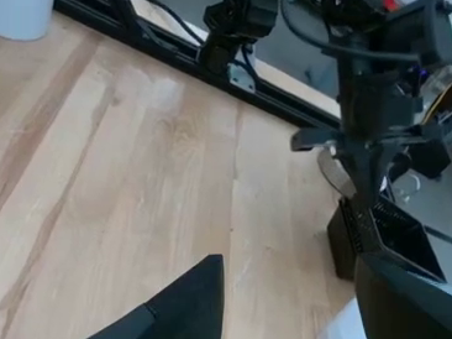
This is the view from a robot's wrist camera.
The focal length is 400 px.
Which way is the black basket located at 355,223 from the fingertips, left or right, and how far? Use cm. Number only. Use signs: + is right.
12.8
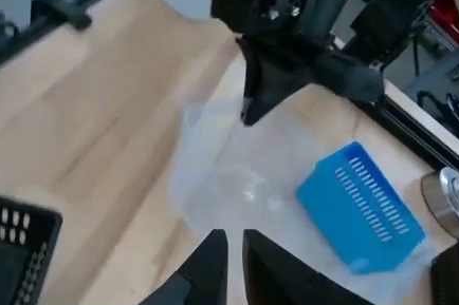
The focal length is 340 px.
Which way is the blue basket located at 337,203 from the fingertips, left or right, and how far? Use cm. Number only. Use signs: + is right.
14.3
